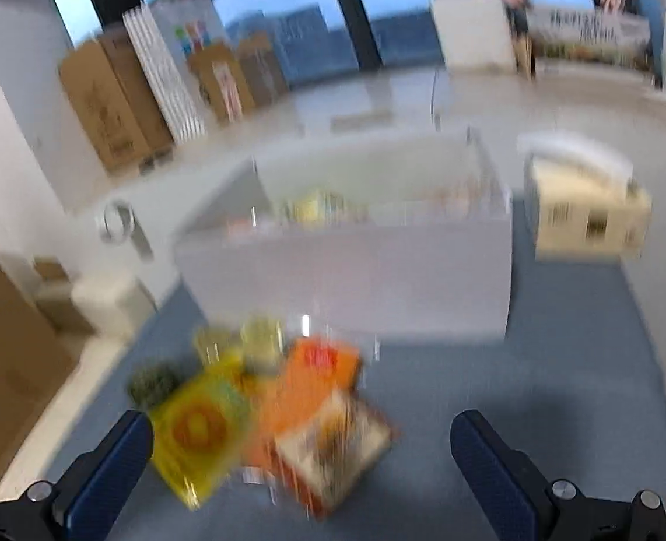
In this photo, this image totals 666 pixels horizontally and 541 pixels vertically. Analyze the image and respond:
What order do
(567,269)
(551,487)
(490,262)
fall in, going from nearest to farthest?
(551,487)
(490,262)
(567,269)

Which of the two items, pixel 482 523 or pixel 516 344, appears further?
pixel 516 344

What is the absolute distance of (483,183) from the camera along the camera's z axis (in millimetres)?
339

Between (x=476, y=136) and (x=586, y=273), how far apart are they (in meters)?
0.181

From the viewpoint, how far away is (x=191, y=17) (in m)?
0.739

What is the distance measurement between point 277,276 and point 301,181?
205 millimetres

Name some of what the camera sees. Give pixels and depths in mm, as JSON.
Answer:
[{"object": "brown-and-white packet", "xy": [334, 448], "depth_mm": 202}]

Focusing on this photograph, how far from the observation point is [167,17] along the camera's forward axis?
0.657 metres

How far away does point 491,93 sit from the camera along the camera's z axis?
44.6cm

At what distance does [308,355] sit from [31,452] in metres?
0.828

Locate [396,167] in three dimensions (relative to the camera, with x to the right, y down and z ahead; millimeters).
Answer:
(76, -122, 405)

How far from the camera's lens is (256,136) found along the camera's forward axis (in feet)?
1.755

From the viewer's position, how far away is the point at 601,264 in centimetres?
29.9

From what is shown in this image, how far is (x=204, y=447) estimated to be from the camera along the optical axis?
0.775ft

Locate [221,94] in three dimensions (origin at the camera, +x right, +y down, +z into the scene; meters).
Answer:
(-0.263, -0.448, 0.788)

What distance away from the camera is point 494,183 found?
255 millimetres

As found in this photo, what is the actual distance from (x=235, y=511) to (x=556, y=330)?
0.287m

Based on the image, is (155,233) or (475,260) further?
(155,233)
